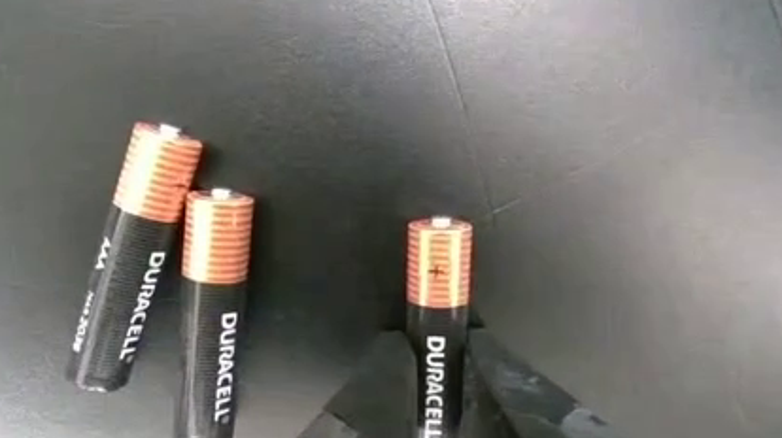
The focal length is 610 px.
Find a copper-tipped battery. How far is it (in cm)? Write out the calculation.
Position in the image: (161, 151)
Endpoints: (99, 249), (161, 267)
Span in pixels = √((161 - 99)² + (267 - 249)²) = 65 px
Real span ≈ 1.1 cm
Depth = focal length × real span / span in pixels = 610 × 1.1 / 65 = 10.3 cm
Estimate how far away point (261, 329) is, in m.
0.113
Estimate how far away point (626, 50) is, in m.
0.106
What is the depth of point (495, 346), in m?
0.097
